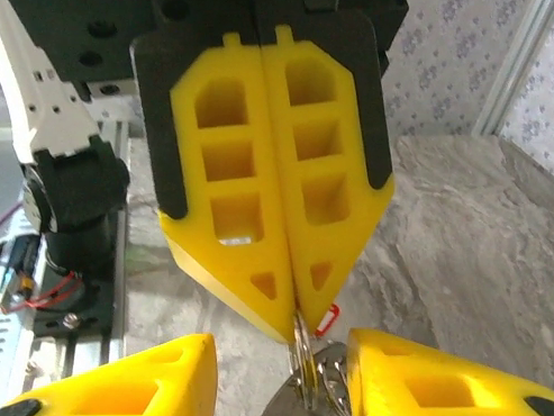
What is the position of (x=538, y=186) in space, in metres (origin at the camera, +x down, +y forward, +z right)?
(-0.038, 0.744, 0.448)

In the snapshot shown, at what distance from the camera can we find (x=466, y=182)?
72.1cm

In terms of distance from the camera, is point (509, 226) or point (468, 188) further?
point (468, 188)

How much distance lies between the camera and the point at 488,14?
0.76 metres

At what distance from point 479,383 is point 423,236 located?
1.822ft

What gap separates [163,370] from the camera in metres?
0.07

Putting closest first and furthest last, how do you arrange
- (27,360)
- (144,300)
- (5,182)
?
(27,360), (144,300), (5,182)

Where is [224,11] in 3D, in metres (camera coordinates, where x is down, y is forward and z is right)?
(-0.043, 0.095, -0.012)

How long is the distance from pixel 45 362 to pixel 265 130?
1.298 ft

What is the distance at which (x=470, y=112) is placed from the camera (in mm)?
904

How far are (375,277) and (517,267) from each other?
203mm

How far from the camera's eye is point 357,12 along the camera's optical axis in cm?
9.5

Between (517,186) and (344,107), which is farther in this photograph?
(517,186)

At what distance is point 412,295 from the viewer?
1.685 feet

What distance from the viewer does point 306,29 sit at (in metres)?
0.09

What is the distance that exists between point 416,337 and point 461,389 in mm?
425

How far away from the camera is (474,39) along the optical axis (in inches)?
31.17

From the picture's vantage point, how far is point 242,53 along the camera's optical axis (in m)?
0.09

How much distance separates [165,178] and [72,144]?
340 mm

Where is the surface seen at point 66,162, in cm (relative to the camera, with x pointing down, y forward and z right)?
(-4.0, 38.4, -18.5)

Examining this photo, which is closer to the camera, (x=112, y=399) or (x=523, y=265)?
(x=112, y=399)

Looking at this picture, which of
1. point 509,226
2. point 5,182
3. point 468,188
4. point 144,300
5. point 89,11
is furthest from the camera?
point 468,188

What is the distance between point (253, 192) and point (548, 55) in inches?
35.62
